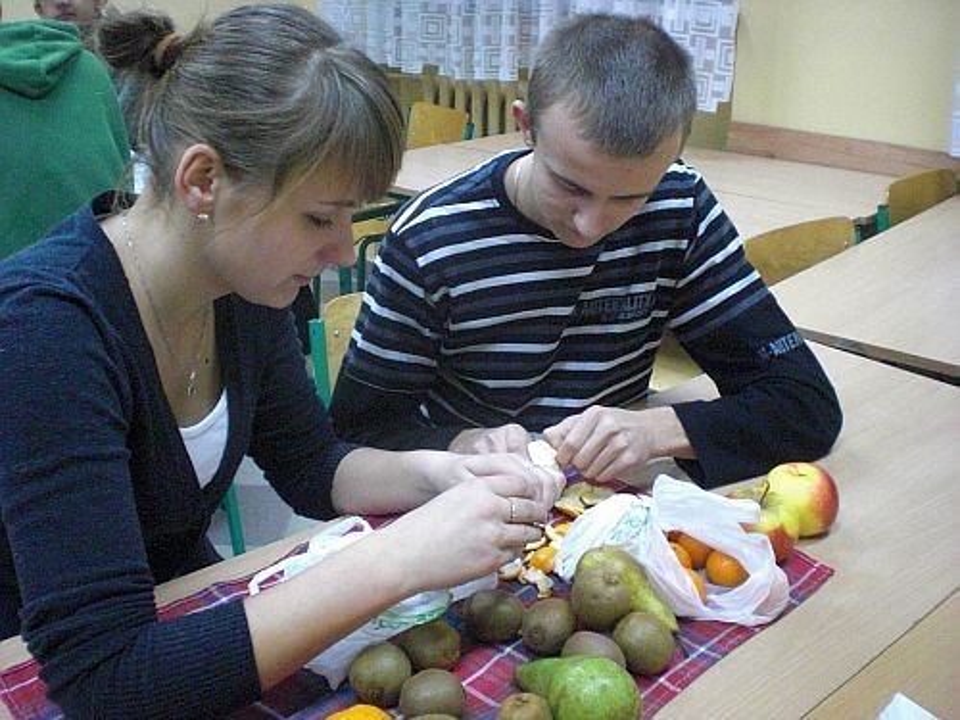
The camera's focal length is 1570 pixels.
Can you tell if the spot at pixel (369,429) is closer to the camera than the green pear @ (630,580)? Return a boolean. false
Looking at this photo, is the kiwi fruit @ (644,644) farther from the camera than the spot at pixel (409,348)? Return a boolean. false
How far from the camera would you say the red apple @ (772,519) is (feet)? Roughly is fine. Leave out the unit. 5
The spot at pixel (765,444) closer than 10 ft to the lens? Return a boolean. true
